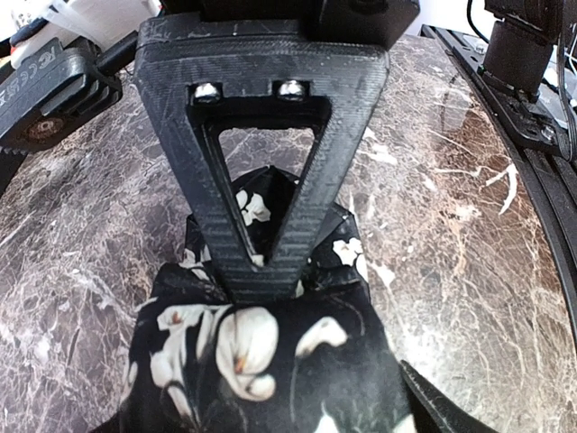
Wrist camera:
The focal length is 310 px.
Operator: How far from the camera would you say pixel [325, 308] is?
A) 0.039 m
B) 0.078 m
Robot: B
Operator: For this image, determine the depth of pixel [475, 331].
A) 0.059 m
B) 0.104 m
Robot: B
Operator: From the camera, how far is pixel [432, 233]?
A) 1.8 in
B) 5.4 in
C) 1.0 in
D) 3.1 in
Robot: B
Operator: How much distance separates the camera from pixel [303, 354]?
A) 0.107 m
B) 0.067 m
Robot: B
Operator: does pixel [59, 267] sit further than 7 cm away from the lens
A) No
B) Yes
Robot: B
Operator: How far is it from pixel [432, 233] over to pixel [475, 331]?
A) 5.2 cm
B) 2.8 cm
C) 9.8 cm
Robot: A
